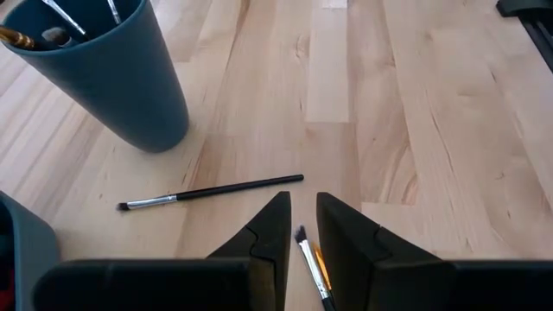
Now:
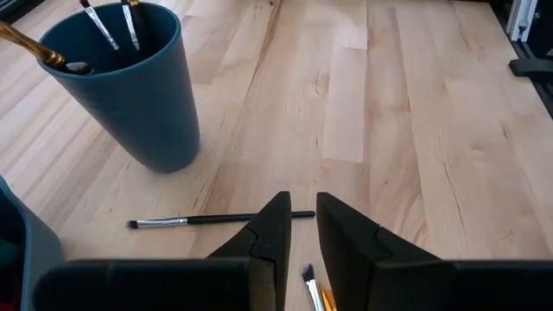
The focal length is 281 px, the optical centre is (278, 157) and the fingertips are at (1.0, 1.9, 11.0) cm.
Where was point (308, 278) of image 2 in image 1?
[300, 240]
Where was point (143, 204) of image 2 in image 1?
[132, 186]
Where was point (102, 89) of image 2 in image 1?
[77, 64]
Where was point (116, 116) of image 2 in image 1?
[94, 94]
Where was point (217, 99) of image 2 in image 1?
[197, 76]
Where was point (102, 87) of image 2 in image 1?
[77, 62]
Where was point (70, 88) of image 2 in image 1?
[41, 68]
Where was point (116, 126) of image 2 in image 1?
[96, 105]
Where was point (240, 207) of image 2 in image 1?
[228, 179]
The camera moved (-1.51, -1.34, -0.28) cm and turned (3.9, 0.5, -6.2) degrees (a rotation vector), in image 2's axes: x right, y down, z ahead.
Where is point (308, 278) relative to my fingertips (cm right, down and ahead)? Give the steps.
Same point in image 1: (300, 240)
Lens distortion: small
With the camera's turn undone = (300, 240) rotated by (-3.9, -0.5, 6.2) degrees = (288, 263)
Shift in x = 288 - 308 = -20 px
Pixels from centre = 288 - 278 = 10 px
Depth = (focal length × move right - pixels from centre × move ahead) / shift = (281 × (-1.51) - 10 × (-0.28)) / (-20) = (-424.31 - (-2.8)) / (-20) = -421.51 / (-20) = 21.1 cm
Right of the camera = (x - centre x) × depth / focal length = (308 - 278) × 21.1 / 281 = 2.3 cm
Down from the camera = (y - centre y) × depth / focal length = (278 - 157) × 21.1 / 281 = 9.1 cm
Offset = (right, down, depth) - fingertips = (2.3, 9.1, 21.1) - (1.0, 1.9, 11.0) = (1.3, 7.2, 10.1) cm
Would the fingertips close on that exact spot? no
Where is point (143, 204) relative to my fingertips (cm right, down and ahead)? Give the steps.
Same point in image 1: (132, 186)
Lens distortion: small
With the camera's turn undone = (132, 186) rotated by (-3.9, -0.5, 6.2) degrees = (124, 189)
Shift in x = 124 - 143 = -19 px
Pixels from centre = 124 - 278 = -154 px
Depth = (focal length × move right - pixels from centre × move ahead) / shift = (281 × (-1.51) - (-154) × (-0.28)) / (-19) = (-424.31 - 43.12) / (-19) = -467.43 / (-19) = 24.6 cm
Right of the camera ≈ -12.0 cm
Down from the camera ≈ 4.1 cm
Offset = (right, down, depth) - fingertips = (-12.0, 4.1, 24.6) - (1.0, 1.9, 11.0) = (-13.0, 2.2, 13.6) cm
Would the fingertips close on that exact spot? no
